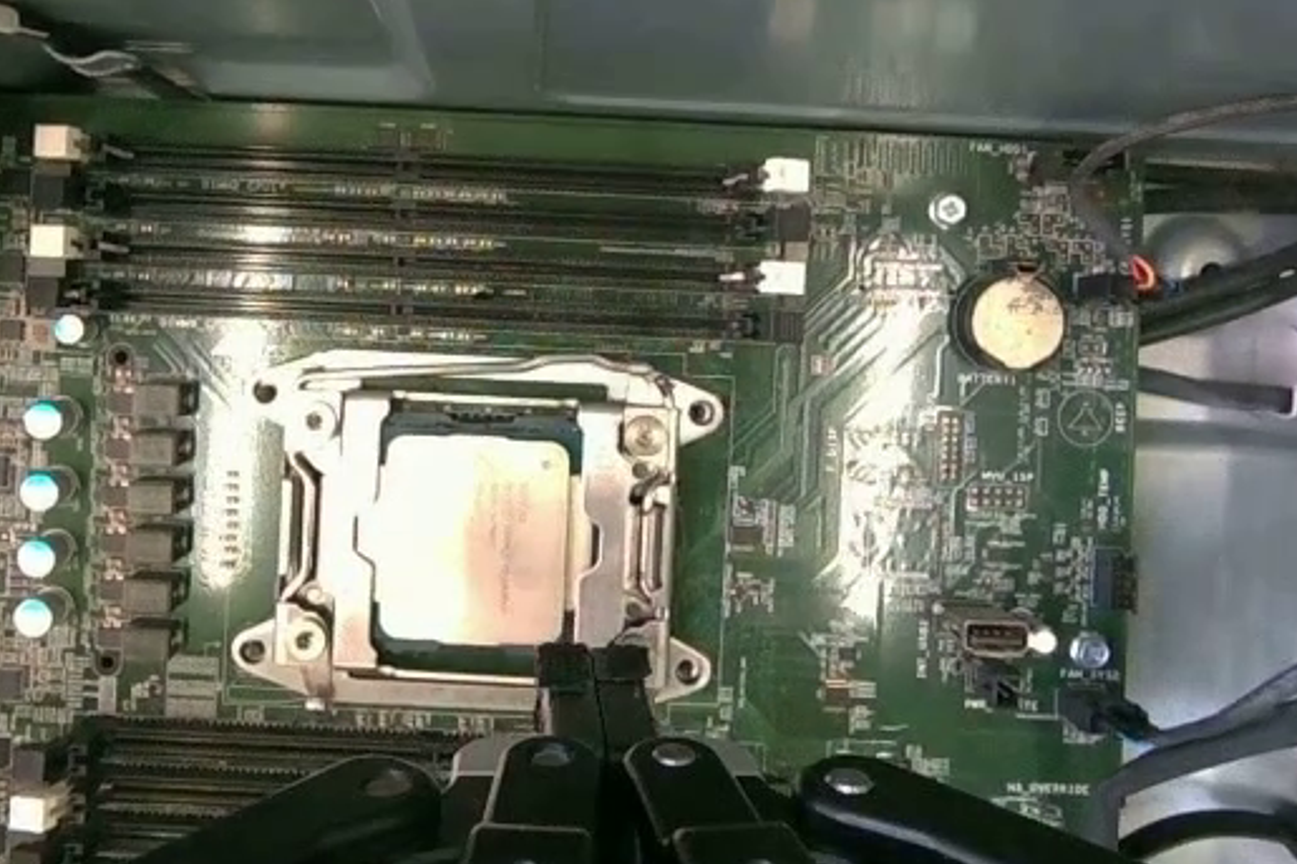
Q1. which direction does the coin battery at [1011, 318] need to be dragged to reach the dull metal cpu cover at [640, 535], right or left?
A1. left

Q2. Would a finger opening of 1 centimetre be too small for the coin battery at [1011, 318]?
A2. yes

Q3. From the dull metal cpu cover at [640, 535], is the coin battery at [1011, 318] down or up in the frame?
A3. up

